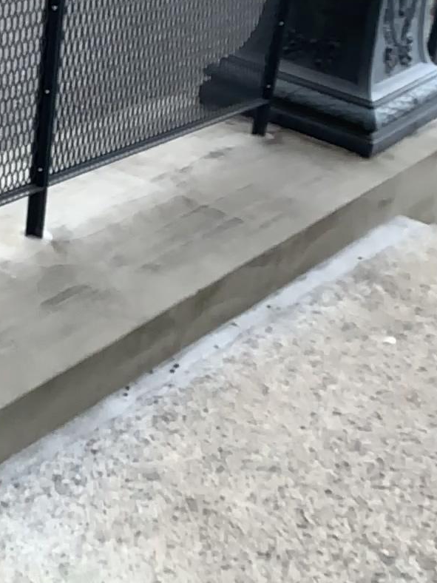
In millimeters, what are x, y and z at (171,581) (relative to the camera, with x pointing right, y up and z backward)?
(-82, -512, -2054)

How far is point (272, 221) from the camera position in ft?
10.2

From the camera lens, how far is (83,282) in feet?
8.78

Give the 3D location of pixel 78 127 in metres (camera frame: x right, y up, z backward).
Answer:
(-0.35, 0.41, -2.85)

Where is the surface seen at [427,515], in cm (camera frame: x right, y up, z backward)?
(41, -44, -235)

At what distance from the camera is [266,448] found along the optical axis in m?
2.47

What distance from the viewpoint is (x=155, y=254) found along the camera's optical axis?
285 cm

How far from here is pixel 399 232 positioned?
12.0 feet

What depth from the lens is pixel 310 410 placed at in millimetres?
2629

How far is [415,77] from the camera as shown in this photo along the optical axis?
12.8ft

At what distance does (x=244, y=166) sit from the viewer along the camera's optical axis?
3.43 meters

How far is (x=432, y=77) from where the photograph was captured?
4006mm
